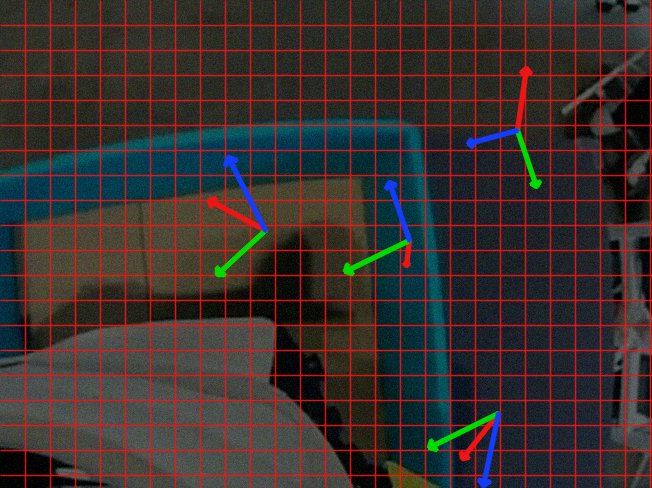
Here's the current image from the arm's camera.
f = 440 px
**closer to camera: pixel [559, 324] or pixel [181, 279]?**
pixel [181, 279]

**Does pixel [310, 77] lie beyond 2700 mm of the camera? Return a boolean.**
false

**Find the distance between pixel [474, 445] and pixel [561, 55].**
~1593 mm

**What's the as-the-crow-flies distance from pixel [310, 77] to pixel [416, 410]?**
~1128 mm

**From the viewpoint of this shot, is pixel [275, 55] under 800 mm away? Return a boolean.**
false

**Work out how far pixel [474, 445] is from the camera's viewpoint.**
~421 mm

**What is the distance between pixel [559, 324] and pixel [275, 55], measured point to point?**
~1115 mm

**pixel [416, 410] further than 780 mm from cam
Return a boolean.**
false

